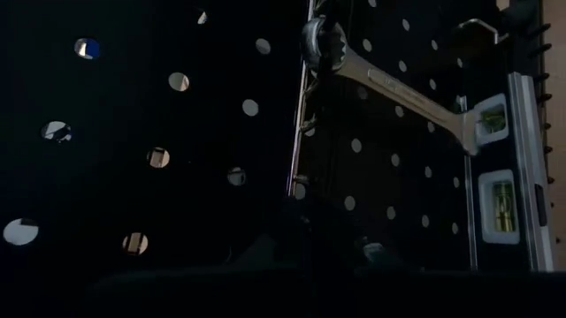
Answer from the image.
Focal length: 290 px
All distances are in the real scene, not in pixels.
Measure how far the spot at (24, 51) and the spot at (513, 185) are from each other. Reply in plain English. Just about 260 millimeters.
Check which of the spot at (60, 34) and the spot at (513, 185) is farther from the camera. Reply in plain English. The spot at (513, 185) sits farther back.
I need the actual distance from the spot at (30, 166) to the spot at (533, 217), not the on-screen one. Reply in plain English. Roughly 254 millimeters.
